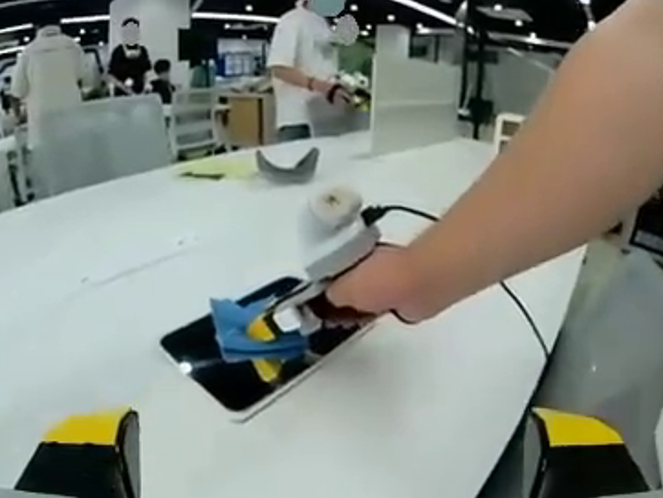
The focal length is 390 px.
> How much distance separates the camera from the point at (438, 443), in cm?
approximately 32.4 centimetres
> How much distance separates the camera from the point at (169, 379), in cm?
approximately 37.8 centimetres
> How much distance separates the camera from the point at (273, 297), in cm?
approximately 51.8 centimetres
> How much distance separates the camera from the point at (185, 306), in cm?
approximately 50.3 centimetres
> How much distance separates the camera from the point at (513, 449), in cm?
approximately 31.4 centimetres
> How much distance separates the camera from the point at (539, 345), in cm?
approximately 45.1 centimetres
